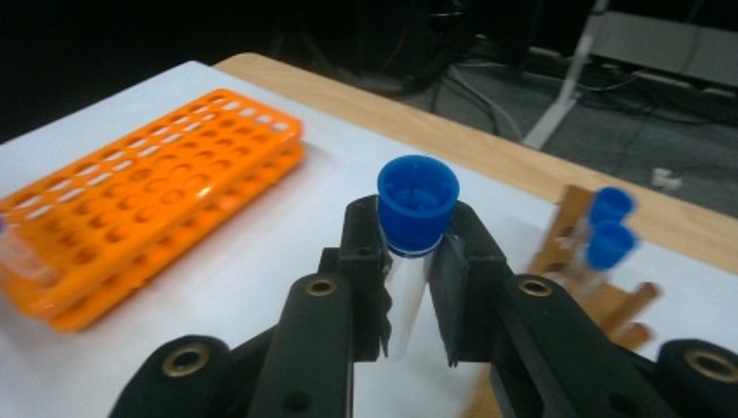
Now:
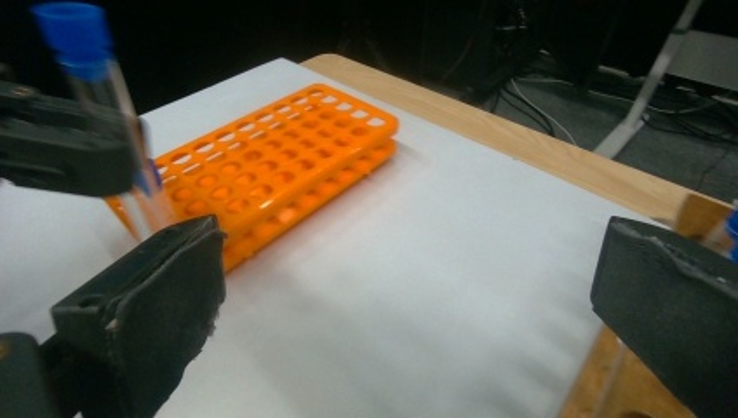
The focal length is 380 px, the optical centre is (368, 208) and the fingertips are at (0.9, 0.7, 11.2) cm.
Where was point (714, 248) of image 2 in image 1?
[581, 241]
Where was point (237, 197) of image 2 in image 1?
[122, 223]
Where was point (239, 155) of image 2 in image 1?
[126, 175]
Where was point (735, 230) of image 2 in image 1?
[593, 224]
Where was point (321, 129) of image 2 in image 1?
[221, 139]
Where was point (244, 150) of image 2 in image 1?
[133, 169]
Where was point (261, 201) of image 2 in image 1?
[150, 224]
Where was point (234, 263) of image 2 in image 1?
[119, 297]
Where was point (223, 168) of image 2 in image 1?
[109, 190]
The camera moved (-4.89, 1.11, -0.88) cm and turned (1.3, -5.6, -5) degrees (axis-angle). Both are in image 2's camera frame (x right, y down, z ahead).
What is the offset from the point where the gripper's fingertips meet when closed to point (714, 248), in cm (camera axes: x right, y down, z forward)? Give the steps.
Same point in image 1: (581, 241)
Lens distortion: small
With the camera's turn undone = (581, 241) rotated by (-1.3, 5.6, 5) degrees = (629, 273)
Shift in x = 629 − 714 = -85 px
Pixels from centre = 629 − 368 = 261 px
Depth = (focal length × move right − pixels from centre × move ahead) ÷ shift = (380 × (-4.89) − 261 × (-0.88)) ÷ (-85) = (-1858.2 − (-229.68)) ÷ (-85) = -1628.52 ÷ (-85) = 19.2 cm
Right of the camera ≈ 17.7 cm
Down from the camera ≈ 2.0 cm
From the fingertips = (right, down, depth) − fingertips = (17.7, 2.0, 19.2) − (0.9, 0.7, 11.2) = (16.8, 1.3, 8.0) cm
Between the fingers? no
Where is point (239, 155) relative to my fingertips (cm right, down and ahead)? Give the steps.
Same point in image 1: (126, 175)
Lens distortion: small
With the camera's turn undone = (126, 175) rotated by (-1.3, 5.6, 5) degrees = (179, 167)
Shift in x = 179 − 239 = -60 px
Pixels from centre = 179 − 368 = -189 px
Depth = (focal length × move right − pixels from centre × move ahead) ÷ shift = (380 × (-4.89) − (-189) × (-0.88)) ÷ (-60) = (-1858.2 − 166.32) ÷ (-60) = -2024.52 ÷ (-60) = 33.7 cm
Right of the camera = (x − centre x) × depth ÷ focal length = (239 − 368) × 33.7 ÷ 380 = -11.4 cm
Down from the camera = (y − centre y) × depth ÷ focal length = (155 − 208) × 33.7 ÷ 380 = -4.7 cm
From the fingertips = (right, down, depth) − fingertips = (-11.4, -4.7, 33.7) − (0.9, 0.7, 11.2) = (-12.3, -5.4, 22.5) cm
Between the fingers? no
